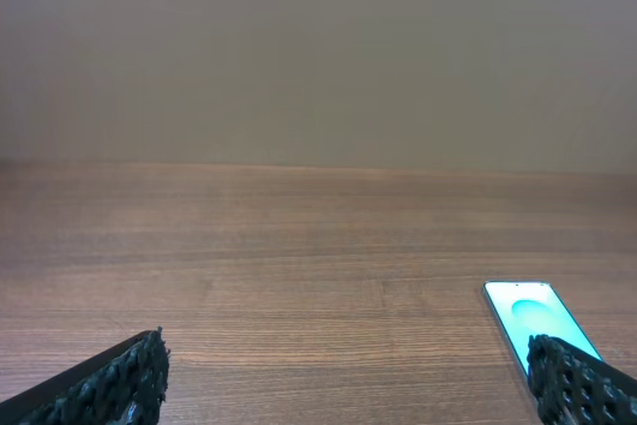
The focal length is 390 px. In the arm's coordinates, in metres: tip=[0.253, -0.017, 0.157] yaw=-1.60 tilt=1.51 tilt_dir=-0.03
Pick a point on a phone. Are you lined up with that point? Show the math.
Phone: pixel (527, 304)
Where the gripper would land if it went straight down: below the image
Error right in the image ≈ 0.170 m
Error up in the image ≈ 0.209 m
Image right, in the arm's axes = (cos(yaw), sin(yaw)) = (cos(-1.60), sin(-1.60)) = (-0.029, -1.000)
Image up, in the arm's axes = (-sin(yaw), cos(yaw)) = (1.000, -0.029)
Move = error right × image right + error up × image up = 0.170 × (-0.029, -1.000) + 0.209 × (1.000, -0.029) = (0.204, -0.176) m
Goal = tip + move = (0.253, -0.017) + (0.204, -0.176) = (0.457, -0.193) m
Distance to move = √(0.204² + (-0.176)²) = 0.269 m
Lined up (within 0.02 m)? 0.269 ≥ 0.02, so no
